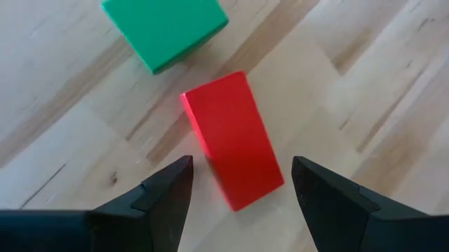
If a detector's box slid from the green block @ (165, 29) onto the red block @ (233, 148) by mistake, did it slide left or right?
right
Numbering the items starting from the image's right edge, which gets number 1, the green block @ (165, 29) or the red block @ (233, 148)?
the red block
